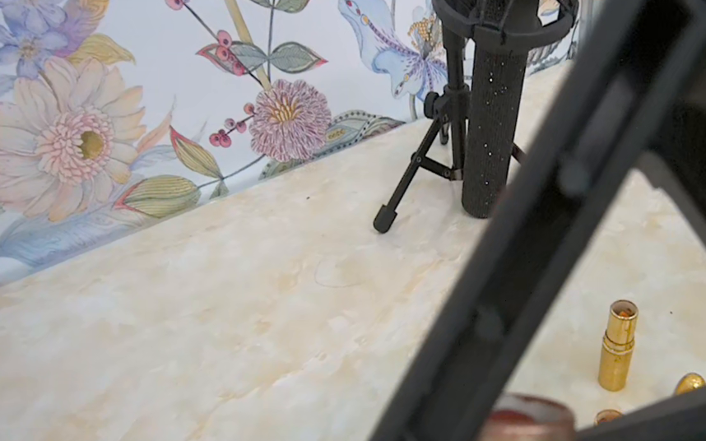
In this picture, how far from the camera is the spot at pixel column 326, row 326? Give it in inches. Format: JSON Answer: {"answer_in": 16.5}
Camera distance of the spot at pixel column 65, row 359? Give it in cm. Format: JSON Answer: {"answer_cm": 44.0}
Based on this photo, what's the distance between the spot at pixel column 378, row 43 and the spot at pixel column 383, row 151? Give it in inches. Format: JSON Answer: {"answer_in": 4.8}
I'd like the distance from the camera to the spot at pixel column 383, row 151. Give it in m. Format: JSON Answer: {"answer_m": 0.622}
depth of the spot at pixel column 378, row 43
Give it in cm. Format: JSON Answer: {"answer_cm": 66.3}
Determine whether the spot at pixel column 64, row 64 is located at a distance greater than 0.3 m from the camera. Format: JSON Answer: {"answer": true}
